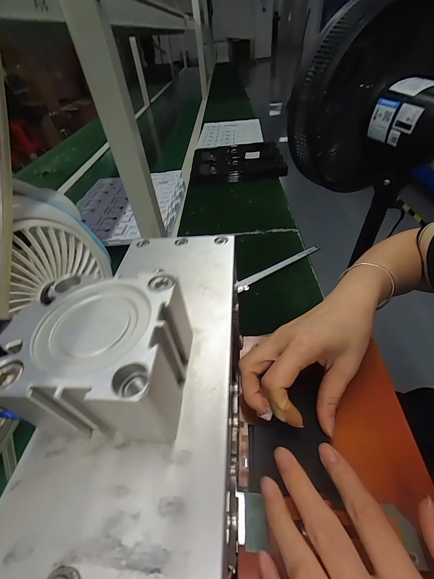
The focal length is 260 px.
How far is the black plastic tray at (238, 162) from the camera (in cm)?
93.2
